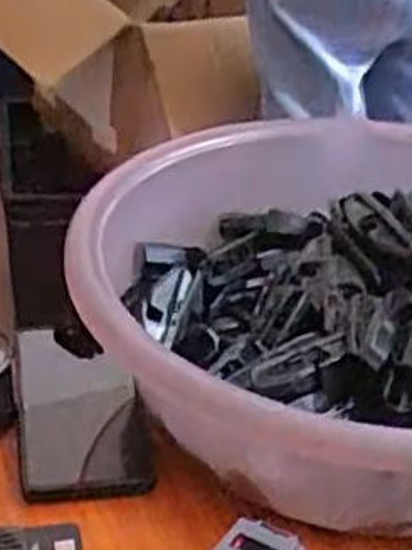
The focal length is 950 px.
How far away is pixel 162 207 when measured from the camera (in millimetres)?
651

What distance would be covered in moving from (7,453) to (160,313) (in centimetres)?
13.6

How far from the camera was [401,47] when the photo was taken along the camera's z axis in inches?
53.45

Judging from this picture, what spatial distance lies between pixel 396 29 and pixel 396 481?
0.974 meters

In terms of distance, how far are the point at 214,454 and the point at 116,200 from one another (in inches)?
7.31

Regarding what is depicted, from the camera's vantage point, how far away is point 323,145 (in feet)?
2.329

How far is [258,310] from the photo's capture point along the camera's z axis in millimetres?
602

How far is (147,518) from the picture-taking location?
21.05 inches

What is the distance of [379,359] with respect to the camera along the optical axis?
501 millimetres

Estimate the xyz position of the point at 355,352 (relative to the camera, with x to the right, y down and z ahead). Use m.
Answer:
(0.081, 0.041, 0.507)

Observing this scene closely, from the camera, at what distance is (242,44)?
1567 millimetres

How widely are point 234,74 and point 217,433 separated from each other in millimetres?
1232

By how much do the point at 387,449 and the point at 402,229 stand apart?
0.705ft

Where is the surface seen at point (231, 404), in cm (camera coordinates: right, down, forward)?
(1.2, 6.1, 44.3)

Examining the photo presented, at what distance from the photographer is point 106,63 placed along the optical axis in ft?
5.190

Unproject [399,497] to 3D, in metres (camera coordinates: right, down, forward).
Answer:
(0.097, 0.111, 0.462)

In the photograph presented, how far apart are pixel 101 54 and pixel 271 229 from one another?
962mm

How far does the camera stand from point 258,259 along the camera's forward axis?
66.8 centimetres
